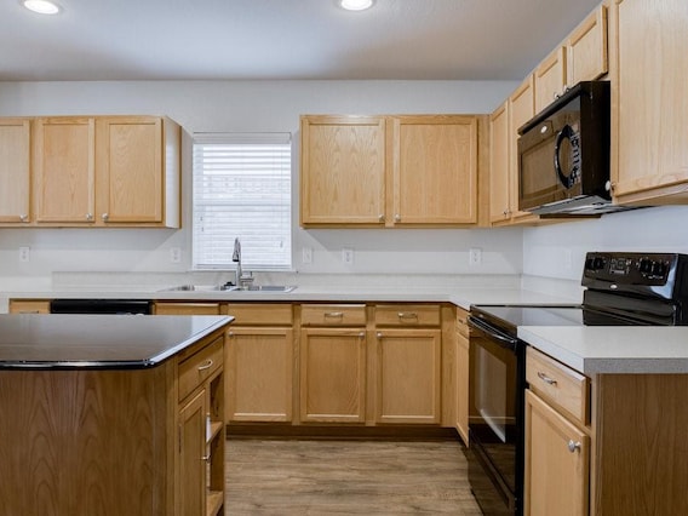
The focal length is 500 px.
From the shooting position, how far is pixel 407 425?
3150mm

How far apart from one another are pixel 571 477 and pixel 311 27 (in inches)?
97.3

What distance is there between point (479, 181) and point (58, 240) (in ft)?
10.0

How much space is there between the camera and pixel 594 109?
1.85 m

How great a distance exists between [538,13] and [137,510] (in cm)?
283

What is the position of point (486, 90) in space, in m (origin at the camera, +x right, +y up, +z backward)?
(1.04, 1.22, -3.71)

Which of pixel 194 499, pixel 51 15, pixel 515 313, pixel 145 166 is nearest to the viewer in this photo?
pixel 194 499

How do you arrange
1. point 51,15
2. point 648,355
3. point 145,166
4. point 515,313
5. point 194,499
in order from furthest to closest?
1. point 145,166
2. point 51,15
3. point 515,313
4. point 194,499
5. point 648,355

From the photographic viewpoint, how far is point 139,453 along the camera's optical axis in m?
1.33

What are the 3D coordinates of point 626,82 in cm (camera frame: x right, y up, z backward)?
(95, 59, -173)

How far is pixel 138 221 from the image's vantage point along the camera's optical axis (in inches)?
132

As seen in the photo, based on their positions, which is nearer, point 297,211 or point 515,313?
point 515,313

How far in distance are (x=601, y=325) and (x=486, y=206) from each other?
61.6 inches

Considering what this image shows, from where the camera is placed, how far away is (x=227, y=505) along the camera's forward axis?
233cm

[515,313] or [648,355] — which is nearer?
[648,355]

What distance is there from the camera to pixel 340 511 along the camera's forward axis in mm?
2298

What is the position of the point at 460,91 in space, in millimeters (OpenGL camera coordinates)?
(850, 1214, -3696)

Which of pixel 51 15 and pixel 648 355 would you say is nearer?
pixel 648 355

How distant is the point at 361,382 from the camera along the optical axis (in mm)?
3128

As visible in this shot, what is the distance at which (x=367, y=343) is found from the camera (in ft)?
10.2

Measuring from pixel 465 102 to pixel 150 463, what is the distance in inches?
127

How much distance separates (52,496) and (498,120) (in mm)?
2960

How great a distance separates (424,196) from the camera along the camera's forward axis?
3363mm
